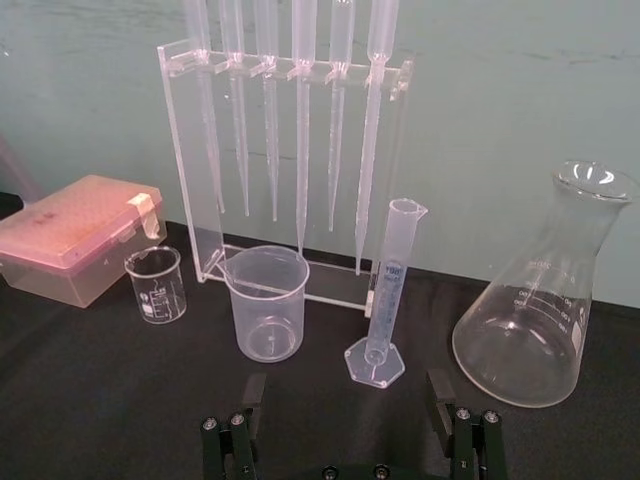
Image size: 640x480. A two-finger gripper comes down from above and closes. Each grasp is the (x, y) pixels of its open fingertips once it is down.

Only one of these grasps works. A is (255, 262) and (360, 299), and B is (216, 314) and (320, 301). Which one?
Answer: B

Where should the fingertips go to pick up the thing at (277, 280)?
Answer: [[210, 304], [323, 296]]

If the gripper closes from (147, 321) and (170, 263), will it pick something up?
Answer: No

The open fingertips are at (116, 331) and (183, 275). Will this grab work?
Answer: No

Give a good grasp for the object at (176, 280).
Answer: [[121, 284], [199, 295]]

